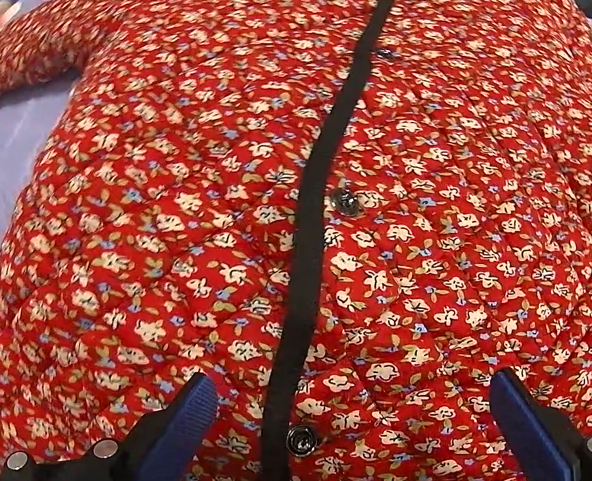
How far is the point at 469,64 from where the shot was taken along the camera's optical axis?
225 mm

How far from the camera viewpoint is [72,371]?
151mm

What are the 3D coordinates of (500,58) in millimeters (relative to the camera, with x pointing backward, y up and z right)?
(-228, 151, 156)

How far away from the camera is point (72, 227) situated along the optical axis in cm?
16.7

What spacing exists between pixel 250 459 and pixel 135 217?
133 millimetres

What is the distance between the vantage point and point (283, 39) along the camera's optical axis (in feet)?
0.75

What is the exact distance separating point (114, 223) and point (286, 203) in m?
0.09

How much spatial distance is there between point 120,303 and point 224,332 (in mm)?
55

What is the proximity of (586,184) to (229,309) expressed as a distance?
0.803ft

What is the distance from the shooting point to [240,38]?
0.22 m

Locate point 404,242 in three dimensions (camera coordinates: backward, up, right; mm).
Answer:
(-178, -1, 55)

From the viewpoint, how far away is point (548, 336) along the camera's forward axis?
0.522ft

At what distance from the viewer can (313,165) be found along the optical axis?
19.3cm

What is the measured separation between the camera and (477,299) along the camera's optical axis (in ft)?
0.56
